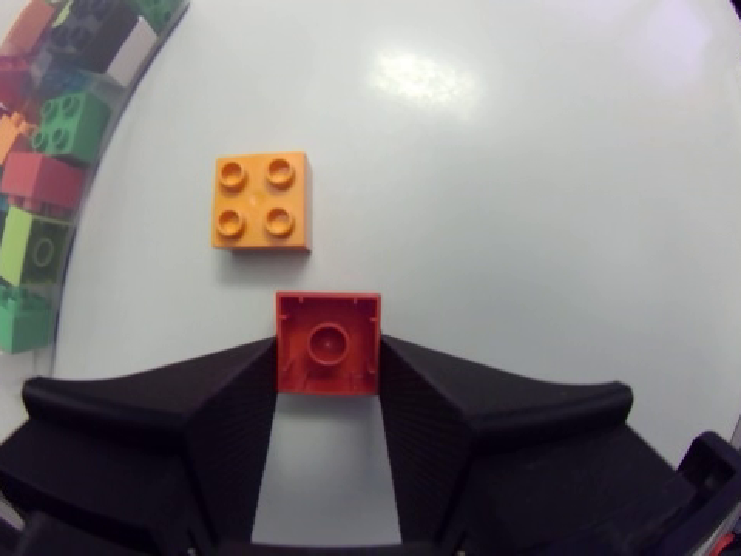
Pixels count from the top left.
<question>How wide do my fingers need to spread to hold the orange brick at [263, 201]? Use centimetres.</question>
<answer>3.2 centimetres</answer>
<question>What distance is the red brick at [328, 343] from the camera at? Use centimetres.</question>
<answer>10.6 centimetres</answer>
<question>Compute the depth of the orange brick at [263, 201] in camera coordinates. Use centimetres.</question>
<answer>11.1 centimetres</answer>
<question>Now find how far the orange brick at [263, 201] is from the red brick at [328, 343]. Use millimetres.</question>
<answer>50 millimetres</answer>
